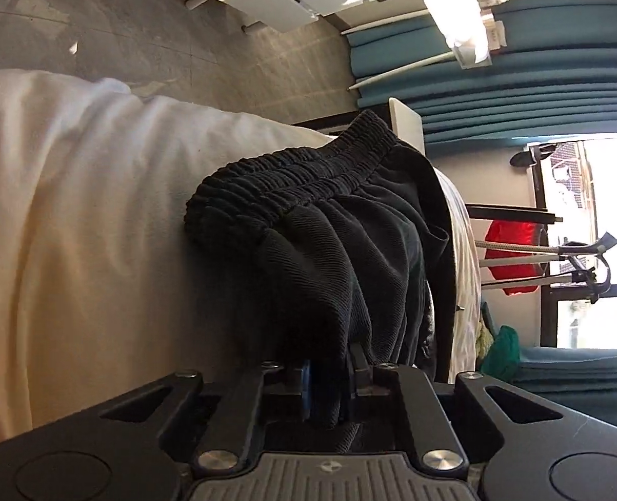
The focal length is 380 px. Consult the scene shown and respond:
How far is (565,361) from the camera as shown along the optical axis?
161.0 cm

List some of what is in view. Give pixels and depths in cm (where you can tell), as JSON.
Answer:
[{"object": "drying rack", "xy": [548, 253], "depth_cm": 134.2}, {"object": "gathered elastic waistband", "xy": [286, 180]}, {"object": "pale bedspread", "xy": [45, 218], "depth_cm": 13.4}, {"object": "grey tiled floor", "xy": [121, 13], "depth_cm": 81.6}]

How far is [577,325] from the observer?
1756 mm

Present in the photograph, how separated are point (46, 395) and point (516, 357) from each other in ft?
6.51

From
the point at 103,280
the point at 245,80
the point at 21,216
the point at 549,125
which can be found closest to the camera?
the point at 21,216

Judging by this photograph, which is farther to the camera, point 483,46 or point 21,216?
point 483,46

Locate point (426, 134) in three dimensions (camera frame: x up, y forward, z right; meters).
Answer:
(0.610, 1.870, 0.612)

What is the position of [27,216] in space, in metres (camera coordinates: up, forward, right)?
(0.014, 0.127, -0.117)

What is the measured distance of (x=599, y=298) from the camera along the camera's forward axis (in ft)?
5.52

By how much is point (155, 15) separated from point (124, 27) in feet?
0.42

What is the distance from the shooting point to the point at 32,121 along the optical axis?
0.14m

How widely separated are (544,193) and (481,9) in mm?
998

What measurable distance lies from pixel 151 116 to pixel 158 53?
94.2cm

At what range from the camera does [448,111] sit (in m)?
1.80

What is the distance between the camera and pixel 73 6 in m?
0.68

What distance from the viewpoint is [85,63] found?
0.75 meters

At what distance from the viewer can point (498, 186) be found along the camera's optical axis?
181.2cm

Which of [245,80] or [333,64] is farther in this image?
[333,64]
